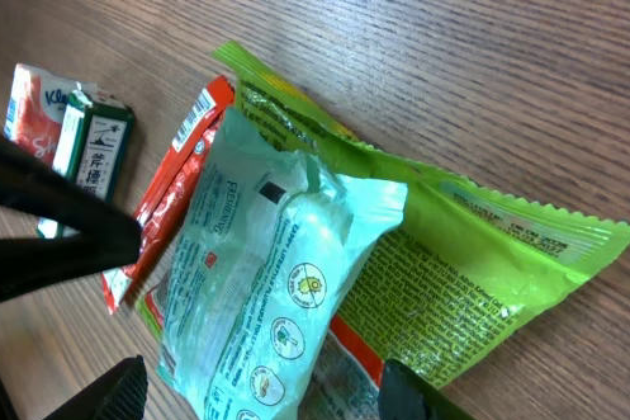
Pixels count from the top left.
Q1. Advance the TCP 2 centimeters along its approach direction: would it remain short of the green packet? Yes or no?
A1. yes

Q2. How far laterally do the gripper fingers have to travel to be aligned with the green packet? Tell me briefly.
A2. Probably 6.6 centimeters right.

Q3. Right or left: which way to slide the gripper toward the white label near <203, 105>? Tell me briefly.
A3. From what I can see, left.

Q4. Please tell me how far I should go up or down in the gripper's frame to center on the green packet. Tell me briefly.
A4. Looks like 1.5 centimeters up.

